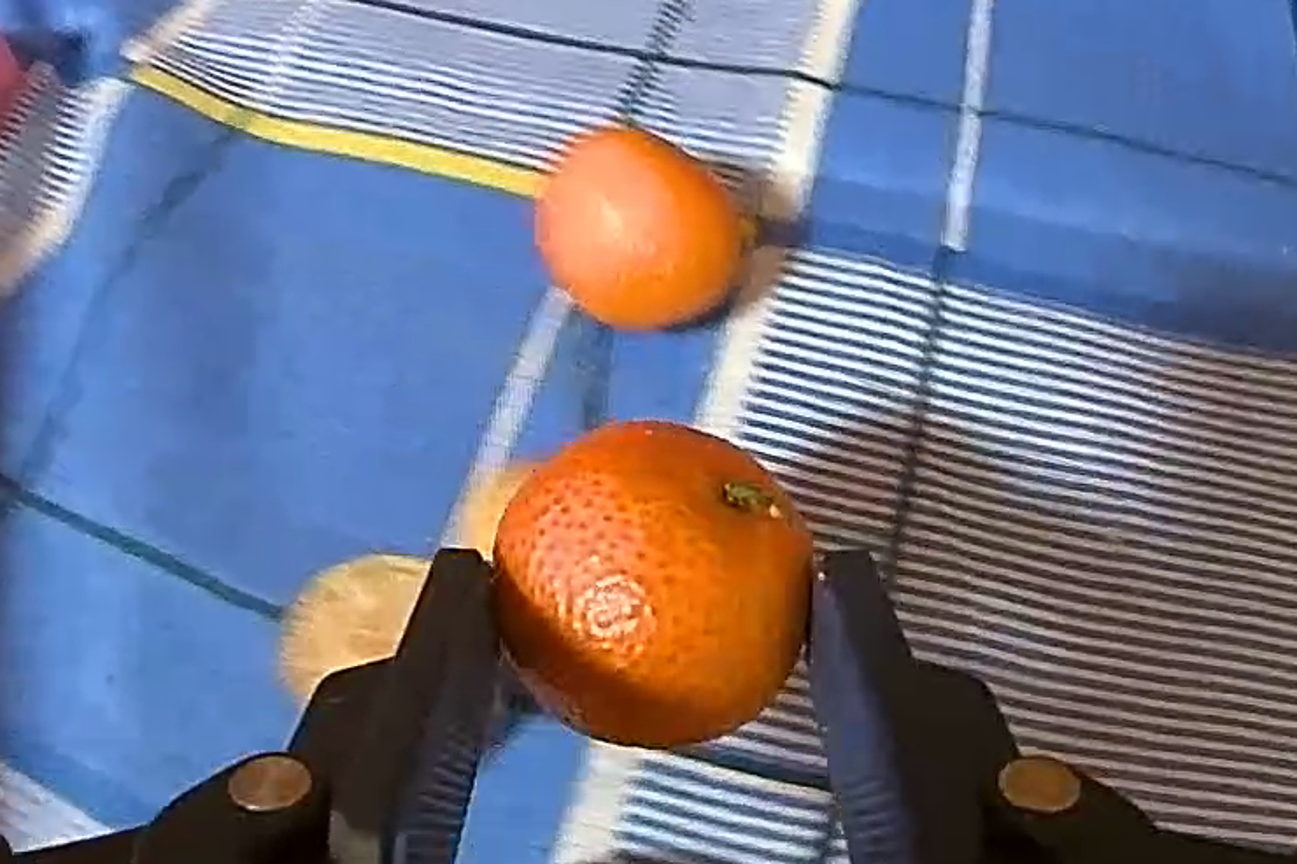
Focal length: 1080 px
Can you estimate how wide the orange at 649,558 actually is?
About 34 millimeters across.
